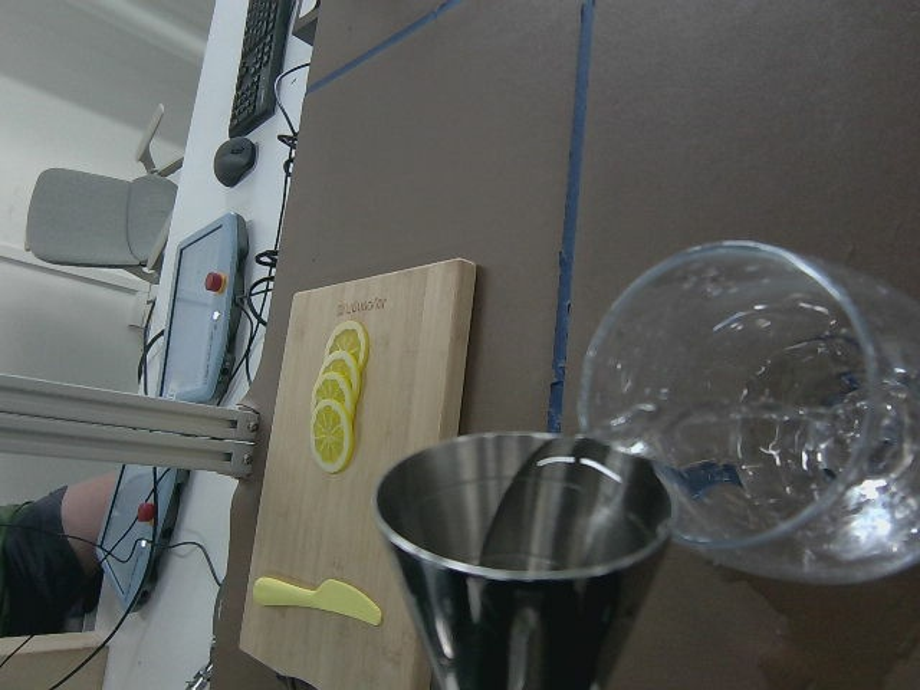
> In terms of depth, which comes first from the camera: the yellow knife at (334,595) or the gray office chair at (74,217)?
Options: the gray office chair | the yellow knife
the yellow knife
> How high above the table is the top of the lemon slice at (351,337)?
22 millimetres
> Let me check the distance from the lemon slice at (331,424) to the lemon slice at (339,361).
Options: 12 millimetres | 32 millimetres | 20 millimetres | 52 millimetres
52 millimetres
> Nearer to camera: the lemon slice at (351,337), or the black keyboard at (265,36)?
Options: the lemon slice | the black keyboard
the lemon slice
